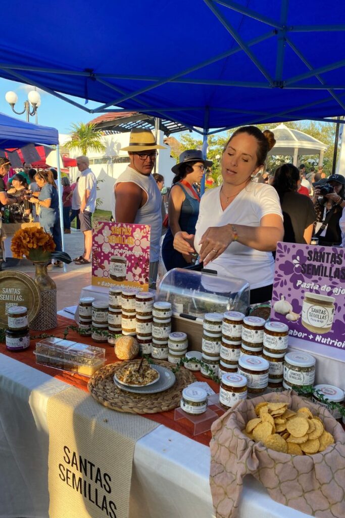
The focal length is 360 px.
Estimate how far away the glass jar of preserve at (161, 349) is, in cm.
147.4
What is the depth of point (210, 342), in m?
1.32
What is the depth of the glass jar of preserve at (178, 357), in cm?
143.6
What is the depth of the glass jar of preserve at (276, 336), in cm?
115.7
